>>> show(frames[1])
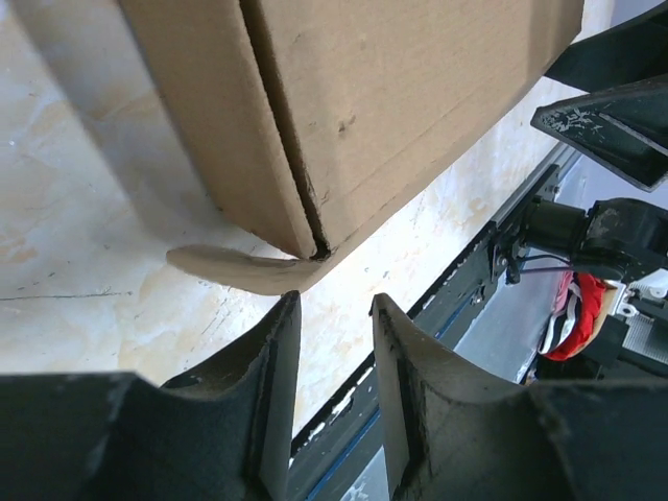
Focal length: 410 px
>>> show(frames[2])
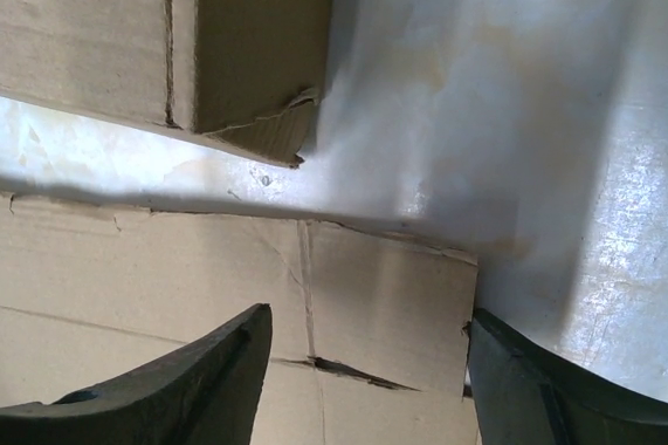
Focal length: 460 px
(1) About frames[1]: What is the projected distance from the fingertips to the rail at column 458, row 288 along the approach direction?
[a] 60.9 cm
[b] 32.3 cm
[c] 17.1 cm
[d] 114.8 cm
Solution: c
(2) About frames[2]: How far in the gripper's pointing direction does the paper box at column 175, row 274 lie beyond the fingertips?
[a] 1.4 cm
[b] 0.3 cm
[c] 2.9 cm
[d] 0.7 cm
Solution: c
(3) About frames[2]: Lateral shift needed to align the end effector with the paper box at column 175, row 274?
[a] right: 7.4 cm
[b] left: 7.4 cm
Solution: b
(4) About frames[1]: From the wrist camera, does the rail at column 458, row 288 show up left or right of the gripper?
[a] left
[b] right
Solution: b
